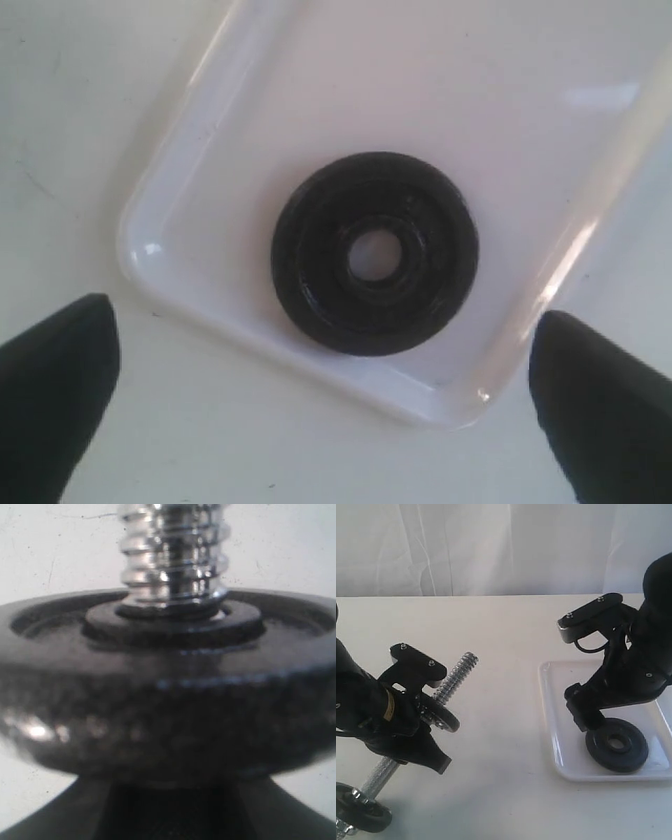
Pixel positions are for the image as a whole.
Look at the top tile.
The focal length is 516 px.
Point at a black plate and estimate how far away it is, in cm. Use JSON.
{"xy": [316, 264], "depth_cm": 23.1}
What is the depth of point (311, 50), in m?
0.233
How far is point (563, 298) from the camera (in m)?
0.262
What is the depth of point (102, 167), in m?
0.224
